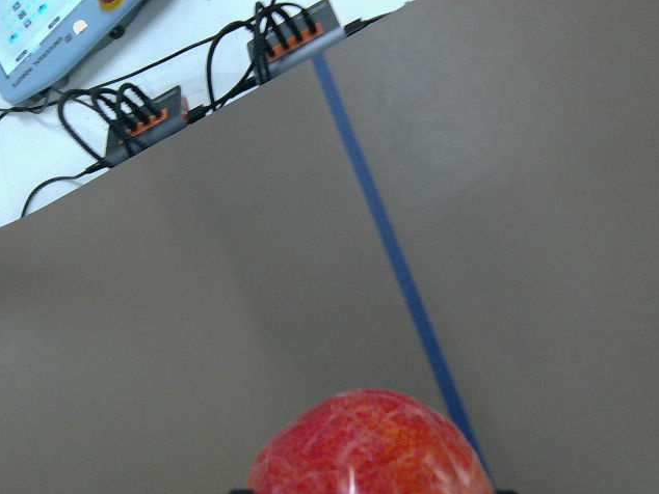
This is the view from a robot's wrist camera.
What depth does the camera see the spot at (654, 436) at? It's 10.4 in away.
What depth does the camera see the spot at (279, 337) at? It's 13.2 in away.
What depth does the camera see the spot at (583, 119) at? It's 11.8 in away.
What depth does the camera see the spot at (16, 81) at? It's 20.9 in away.
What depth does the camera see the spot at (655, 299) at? It's 10.8 in away.
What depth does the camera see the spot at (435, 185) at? It's 12.6 in away.
